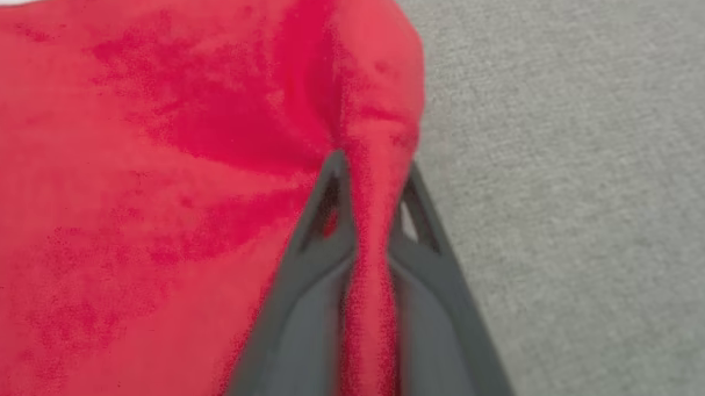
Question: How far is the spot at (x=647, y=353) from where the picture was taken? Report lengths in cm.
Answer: Around 12.3 cm.

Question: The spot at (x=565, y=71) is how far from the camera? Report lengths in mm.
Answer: 162 mm from the camera.

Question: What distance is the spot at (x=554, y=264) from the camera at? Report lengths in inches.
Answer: Maybe 5.2 in.

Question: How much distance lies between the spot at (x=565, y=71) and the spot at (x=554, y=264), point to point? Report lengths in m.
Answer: Roughly 0.062 m in a straight line.

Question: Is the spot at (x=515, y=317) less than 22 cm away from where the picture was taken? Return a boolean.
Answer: true

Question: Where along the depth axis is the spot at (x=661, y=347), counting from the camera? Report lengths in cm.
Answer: The depth is 12.4 cm.

